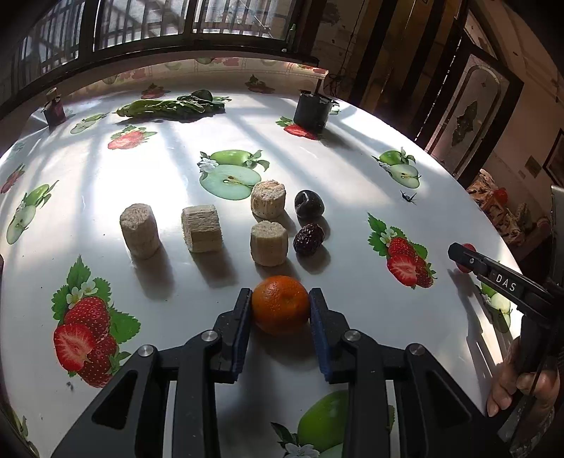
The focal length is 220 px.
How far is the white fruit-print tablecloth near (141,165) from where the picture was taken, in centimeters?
It's 18.8cm away.
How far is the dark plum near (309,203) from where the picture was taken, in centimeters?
It's 17.2cm away.
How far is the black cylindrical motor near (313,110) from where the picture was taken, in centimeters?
It's 30.5cm away.
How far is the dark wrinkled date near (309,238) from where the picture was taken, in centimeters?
It's 15.2cm away.
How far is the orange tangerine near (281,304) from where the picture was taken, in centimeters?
It's 10.2cm away.
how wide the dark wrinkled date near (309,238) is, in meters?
Roughly 0.026m.
